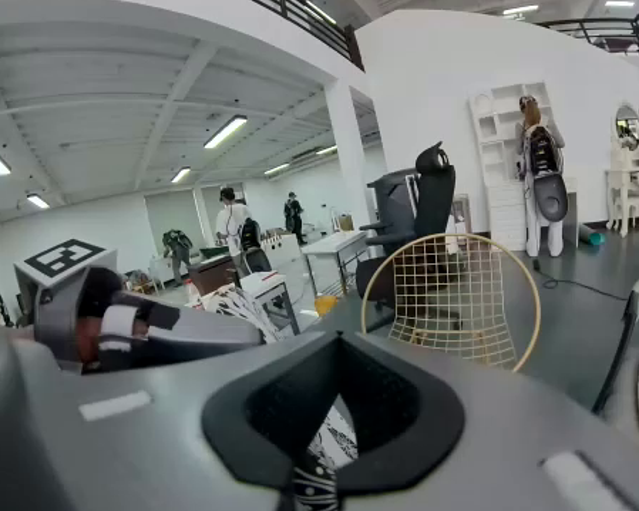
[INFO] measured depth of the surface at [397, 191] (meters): 1.7
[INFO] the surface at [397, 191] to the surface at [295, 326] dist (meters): 1.4
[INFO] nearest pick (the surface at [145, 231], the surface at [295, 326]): surface at [295, 326]
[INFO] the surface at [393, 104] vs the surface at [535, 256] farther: surface at [393, 104]
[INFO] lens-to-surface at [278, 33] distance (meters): 1.4
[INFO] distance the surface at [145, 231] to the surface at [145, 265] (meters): 0.9
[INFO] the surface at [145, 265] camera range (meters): 4.8
